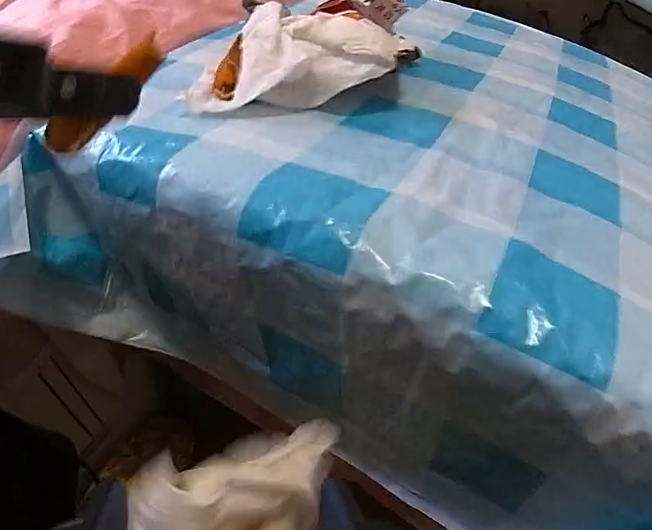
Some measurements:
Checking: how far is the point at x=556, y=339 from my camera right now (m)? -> about 0.160 meters
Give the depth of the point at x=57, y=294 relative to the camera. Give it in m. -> about 0.300 meters
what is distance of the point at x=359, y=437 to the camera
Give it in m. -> about 0.261 meters
